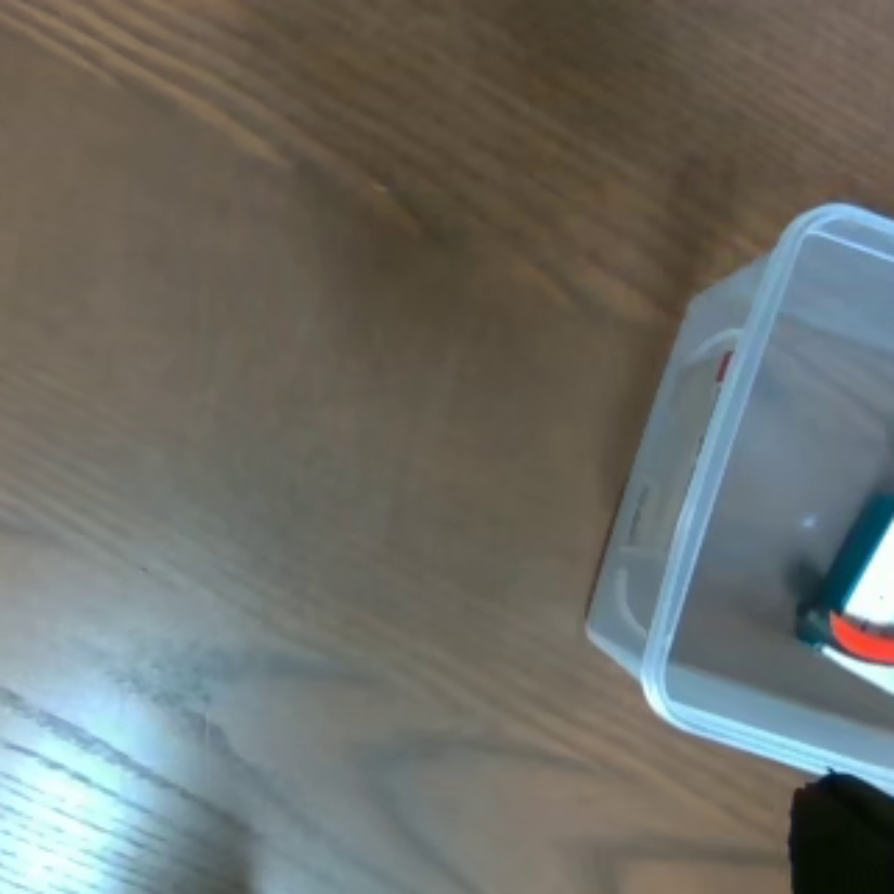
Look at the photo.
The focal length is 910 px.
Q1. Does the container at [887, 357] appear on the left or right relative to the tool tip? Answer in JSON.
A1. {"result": "right"}

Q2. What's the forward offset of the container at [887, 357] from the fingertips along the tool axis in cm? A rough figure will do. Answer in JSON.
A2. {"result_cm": 32}

